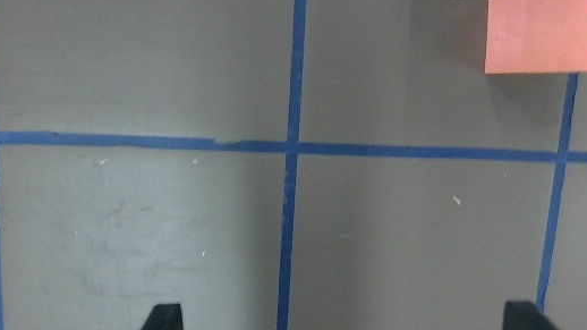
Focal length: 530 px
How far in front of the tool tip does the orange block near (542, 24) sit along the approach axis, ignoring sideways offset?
The orange block near (542, 24) is 25.6 cm ahead.
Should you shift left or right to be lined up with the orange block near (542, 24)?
Right, that's it.
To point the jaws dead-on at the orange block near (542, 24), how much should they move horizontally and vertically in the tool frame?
Shift 15.6 cm to the right and 10.5 cm up.
